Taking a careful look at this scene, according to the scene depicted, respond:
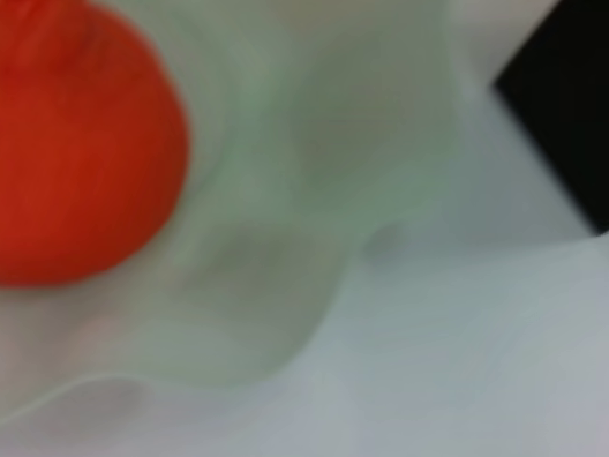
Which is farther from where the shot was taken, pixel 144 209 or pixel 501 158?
pixel 501 158

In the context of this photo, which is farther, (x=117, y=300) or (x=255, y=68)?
(x=255, y=68)

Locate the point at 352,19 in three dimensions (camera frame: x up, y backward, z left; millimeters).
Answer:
(77, -256, -17)

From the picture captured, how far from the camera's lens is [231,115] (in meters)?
0.247

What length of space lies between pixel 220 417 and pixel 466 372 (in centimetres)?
8.2

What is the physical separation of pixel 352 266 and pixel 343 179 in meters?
0.030

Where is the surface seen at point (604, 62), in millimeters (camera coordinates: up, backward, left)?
(50, -215, -91)

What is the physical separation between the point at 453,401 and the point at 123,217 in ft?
0.395

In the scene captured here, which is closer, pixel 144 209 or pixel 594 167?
pixel 144 209

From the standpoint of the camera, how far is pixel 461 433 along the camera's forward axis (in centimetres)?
22.6

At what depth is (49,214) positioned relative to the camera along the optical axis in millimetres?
175

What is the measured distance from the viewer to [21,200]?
0.172 meters

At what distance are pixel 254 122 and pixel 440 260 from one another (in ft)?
0.266

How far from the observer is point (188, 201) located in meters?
0.230

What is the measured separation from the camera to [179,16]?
0.257m

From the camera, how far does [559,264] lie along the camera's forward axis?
0.839 feet

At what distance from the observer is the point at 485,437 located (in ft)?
0.746

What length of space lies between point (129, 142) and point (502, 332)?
0.459 ft

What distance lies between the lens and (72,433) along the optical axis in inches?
8.08

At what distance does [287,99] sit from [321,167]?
0.097ft

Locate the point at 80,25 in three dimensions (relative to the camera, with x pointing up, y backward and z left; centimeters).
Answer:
(4.8, -16.8, 5.4)
